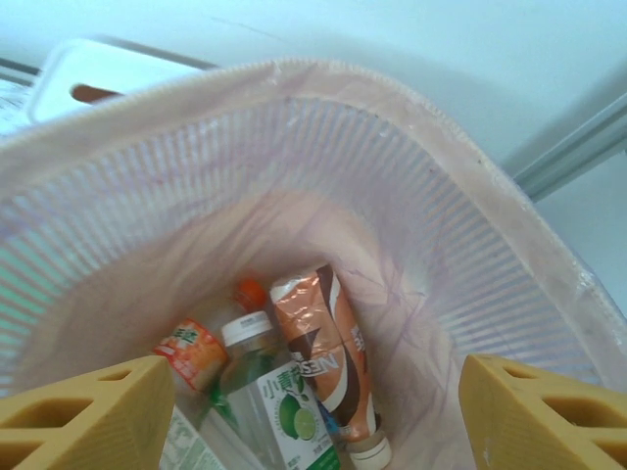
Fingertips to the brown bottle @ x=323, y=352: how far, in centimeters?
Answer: Estimated at 20.0 centimeters.
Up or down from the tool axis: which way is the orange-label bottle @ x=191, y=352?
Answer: Move down.
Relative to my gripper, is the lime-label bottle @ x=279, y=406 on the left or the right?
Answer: Going by the photo, left.
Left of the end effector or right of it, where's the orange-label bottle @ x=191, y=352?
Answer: Should be left.
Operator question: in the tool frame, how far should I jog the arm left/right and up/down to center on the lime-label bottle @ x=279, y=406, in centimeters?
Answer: The gripper should go 2.7 centimeters left and 17.5 centimeters down.
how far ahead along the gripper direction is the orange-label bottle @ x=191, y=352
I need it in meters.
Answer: Approximately 0.165 meters.
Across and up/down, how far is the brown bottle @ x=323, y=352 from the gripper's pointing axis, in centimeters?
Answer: The in-plane displacement from the gripper axis to the brown bottle @ x=323, y=352 amounts to 0.6 centimeters right and 13.4 centimeters down.
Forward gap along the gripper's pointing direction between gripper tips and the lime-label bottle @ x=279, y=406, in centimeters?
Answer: About 13.5 centimeters.
